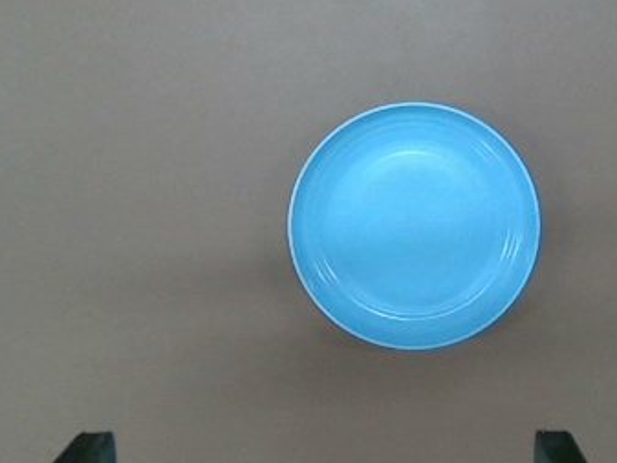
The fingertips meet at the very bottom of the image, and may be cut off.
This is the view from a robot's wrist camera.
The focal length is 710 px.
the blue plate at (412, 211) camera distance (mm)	573
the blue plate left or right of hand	right
